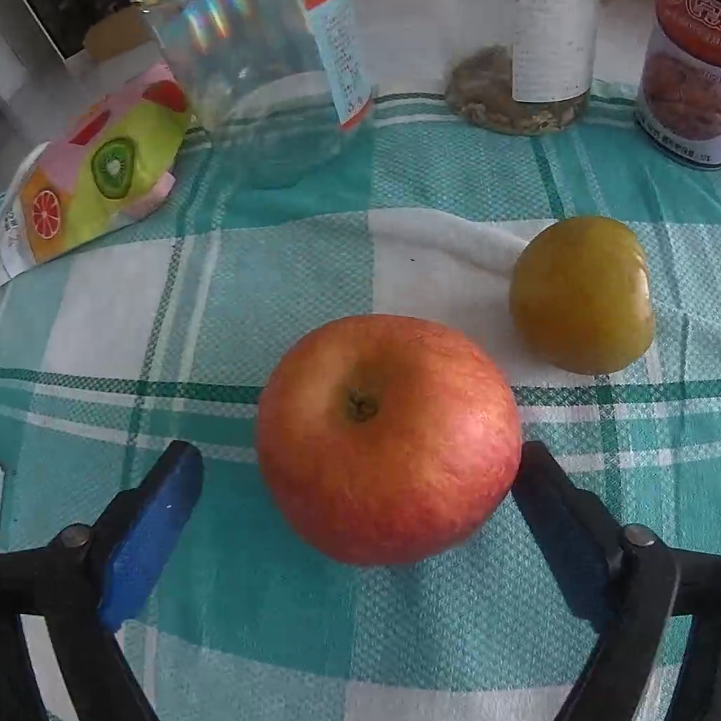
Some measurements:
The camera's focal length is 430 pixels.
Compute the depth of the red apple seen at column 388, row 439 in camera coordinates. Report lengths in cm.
The red apple seen at column 388, row 439 sits about 7.7 centimeters away.
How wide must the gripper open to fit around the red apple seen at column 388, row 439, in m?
I'd say 0.056 meters.
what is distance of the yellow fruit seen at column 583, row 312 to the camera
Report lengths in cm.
It's roughly 10.1 centimeters from the lens.
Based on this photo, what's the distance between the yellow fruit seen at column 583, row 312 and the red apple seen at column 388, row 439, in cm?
About 6.3 centimeters apart.
